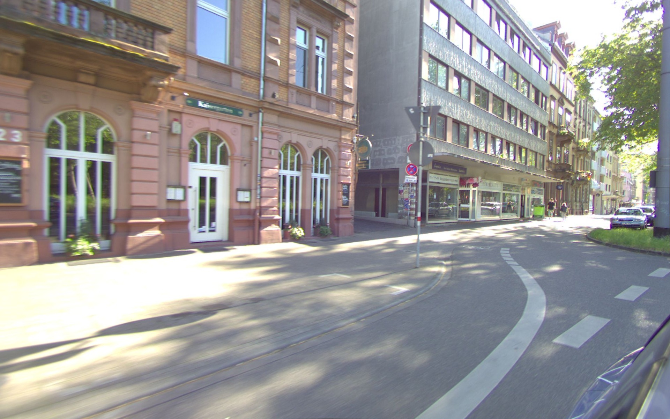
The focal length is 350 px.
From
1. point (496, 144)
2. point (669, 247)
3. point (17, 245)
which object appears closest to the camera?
point (17, 245)

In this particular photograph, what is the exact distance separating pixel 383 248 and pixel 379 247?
29 cm

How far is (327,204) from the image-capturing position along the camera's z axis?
1398cm

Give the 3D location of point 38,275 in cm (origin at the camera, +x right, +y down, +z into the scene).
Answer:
(-514, 118, 608)

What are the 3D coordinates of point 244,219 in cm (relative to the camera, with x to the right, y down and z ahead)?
(-271, 43, 1085)

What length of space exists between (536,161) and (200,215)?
103 feet

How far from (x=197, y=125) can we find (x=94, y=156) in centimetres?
263

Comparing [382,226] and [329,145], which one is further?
[382,226]

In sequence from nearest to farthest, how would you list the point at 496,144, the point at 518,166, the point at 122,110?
1. the point at 122,110
2. the point at 496,144
3. the point at 518,166

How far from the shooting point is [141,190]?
8.61 m

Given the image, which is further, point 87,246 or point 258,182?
point 258,182

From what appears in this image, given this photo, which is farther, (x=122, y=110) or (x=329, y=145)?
(x=329, y=145)

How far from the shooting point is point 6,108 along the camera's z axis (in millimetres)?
6827

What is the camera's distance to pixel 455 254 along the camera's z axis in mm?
10259

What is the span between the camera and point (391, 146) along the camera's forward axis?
18911 mm

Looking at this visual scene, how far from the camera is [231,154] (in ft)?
34.9

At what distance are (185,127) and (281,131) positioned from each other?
10.4 feet

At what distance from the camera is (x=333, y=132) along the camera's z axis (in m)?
13.2

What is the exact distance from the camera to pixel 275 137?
446 inches

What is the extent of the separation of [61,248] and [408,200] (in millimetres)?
14472

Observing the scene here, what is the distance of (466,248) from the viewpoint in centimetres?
1129

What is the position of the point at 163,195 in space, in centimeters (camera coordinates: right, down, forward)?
(-440, -27, 913)

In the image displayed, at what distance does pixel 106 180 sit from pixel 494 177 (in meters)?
23.7
